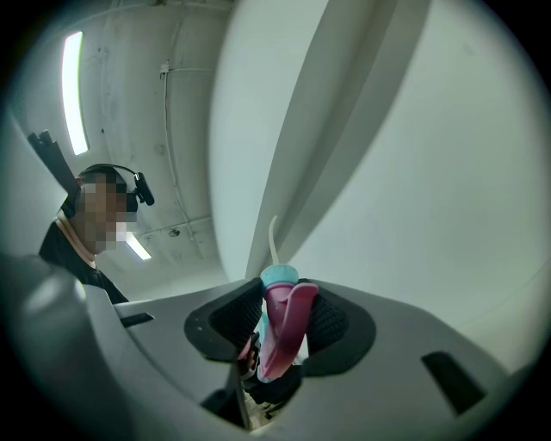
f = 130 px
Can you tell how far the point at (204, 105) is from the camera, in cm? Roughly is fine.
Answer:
Estimated at 107 centimeters.
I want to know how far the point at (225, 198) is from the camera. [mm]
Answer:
Around 884 millimeters.
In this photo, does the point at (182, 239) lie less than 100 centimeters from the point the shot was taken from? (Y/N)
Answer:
N
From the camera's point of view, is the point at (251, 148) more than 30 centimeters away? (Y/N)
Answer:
Y
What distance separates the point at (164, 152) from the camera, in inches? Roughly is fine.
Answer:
51 inches from the camera.
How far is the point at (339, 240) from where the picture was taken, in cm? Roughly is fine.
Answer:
I'd say 40 centimeters.
